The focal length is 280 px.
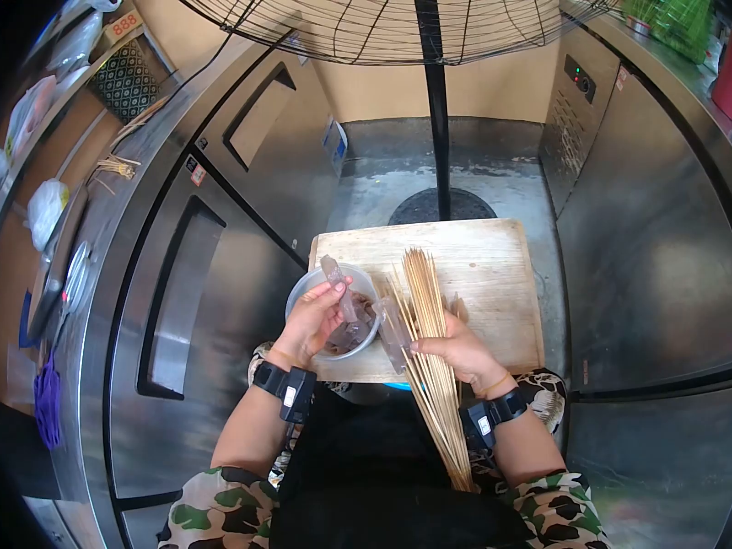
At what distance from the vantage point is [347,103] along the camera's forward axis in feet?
3.008

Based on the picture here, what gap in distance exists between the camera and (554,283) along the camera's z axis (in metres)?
0.860

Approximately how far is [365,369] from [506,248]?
1.262 ft

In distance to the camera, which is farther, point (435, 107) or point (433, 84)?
point (435, 107)

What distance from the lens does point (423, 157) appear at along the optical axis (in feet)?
3.545

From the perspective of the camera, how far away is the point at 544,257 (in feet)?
2.954

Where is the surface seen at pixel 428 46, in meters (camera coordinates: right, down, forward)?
(0.093, -0.390, 0.354)

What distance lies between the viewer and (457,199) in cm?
101.4

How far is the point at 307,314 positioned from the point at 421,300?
161 mm

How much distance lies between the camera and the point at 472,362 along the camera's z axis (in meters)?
0.320

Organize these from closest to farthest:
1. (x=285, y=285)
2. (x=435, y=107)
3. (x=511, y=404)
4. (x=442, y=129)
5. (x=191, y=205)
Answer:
(x=511, y=404)
(x=191, y=205)
(x=435, y=107)
(x=442, y=129)
(x=285, y=285)

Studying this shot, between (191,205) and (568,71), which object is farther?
(568,71)

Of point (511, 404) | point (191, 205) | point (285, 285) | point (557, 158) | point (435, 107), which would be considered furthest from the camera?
point (557, 158)

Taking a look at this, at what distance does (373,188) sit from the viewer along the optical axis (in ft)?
3.924

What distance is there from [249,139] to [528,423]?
684mm

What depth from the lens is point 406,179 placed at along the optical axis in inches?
45.27

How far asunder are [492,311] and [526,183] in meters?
0.843

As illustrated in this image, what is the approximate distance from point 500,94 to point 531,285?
0.739m

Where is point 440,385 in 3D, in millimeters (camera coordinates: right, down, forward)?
(100, 154, 358)

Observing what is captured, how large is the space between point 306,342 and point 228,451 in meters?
0.184

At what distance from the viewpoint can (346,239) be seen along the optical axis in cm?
64.5

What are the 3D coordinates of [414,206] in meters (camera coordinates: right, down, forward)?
(0.183, -0.263, 1.050)

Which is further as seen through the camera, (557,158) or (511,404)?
(557,158)
